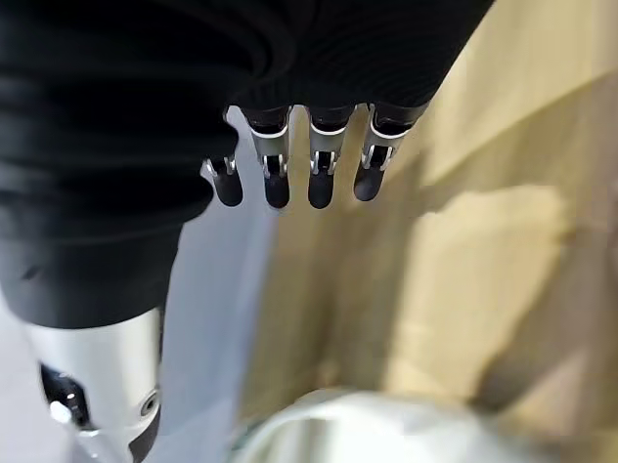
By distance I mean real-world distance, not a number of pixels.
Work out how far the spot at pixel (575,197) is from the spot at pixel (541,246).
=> 3.4cm.
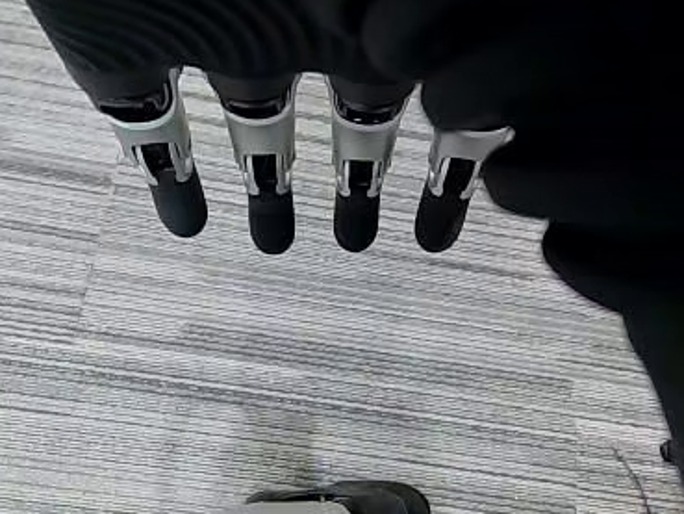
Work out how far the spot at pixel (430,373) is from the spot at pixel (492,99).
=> 57.1cm.
